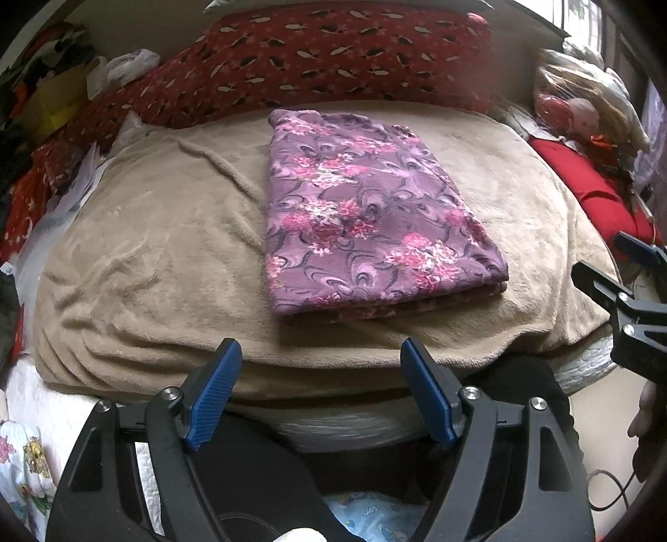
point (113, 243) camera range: 25.5 cm
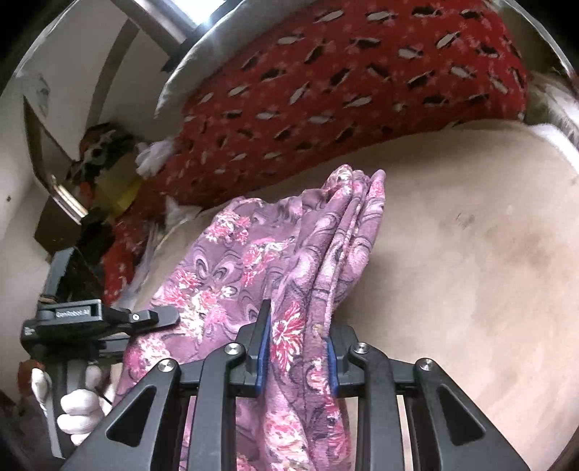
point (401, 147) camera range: 28.3 cm
